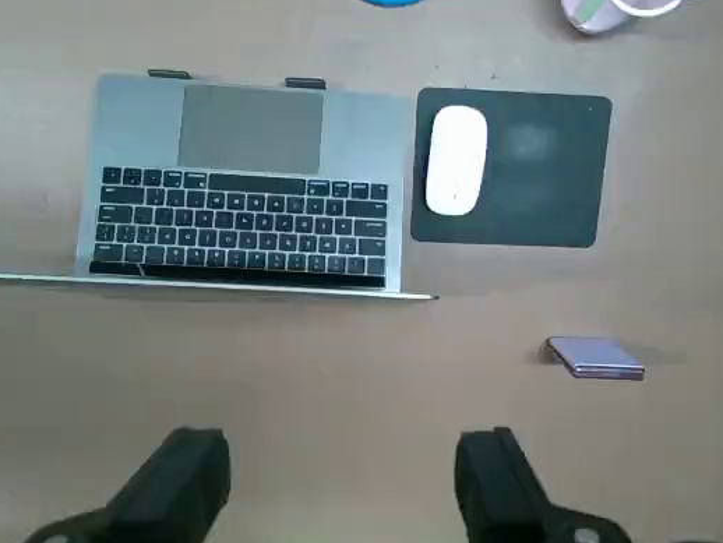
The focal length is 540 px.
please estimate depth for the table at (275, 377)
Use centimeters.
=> 62.8 centimeters
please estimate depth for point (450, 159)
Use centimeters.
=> 55.0 centimeters
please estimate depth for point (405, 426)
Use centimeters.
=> 64.4 centimeters
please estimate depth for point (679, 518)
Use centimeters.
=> 67.7 centimeters
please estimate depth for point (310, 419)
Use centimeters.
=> 64.0 centimeters
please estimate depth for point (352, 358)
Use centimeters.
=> 62.4 centimeters
